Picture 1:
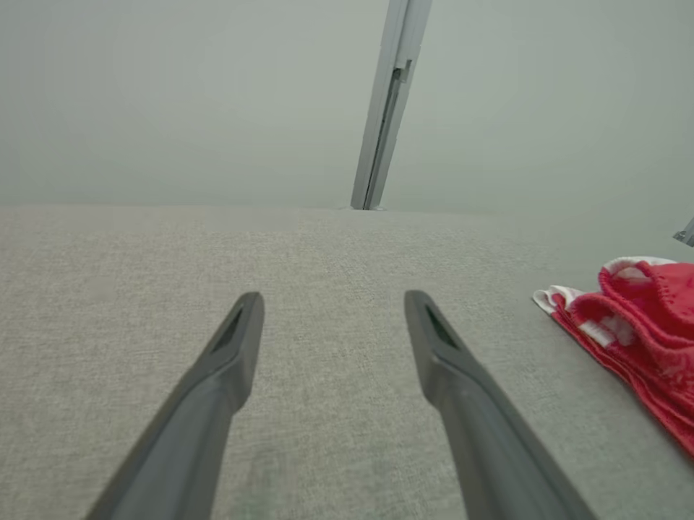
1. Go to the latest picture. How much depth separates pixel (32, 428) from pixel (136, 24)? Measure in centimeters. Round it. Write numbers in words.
Thirty-four centimetres
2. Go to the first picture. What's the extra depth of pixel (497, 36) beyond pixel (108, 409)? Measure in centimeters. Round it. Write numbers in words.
Forty-six centimetres
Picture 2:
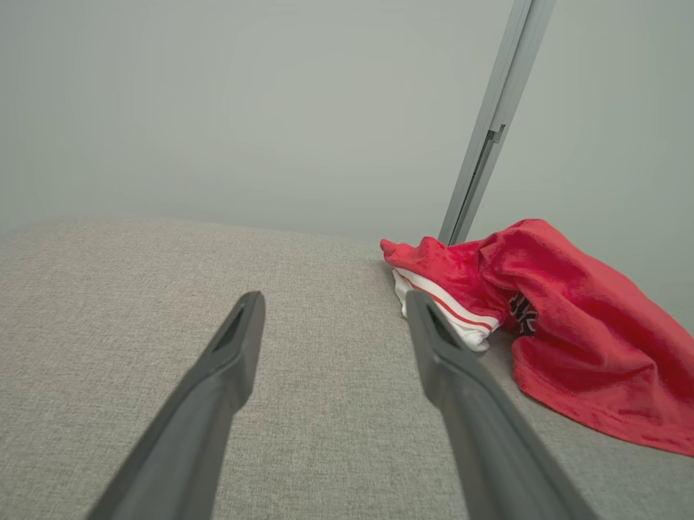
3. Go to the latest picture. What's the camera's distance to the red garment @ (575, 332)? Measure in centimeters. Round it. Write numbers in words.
Twenty-two centimetres
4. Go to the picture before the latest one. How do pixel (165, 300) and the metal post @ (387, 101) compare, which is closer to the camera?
Pixel (165, 300)
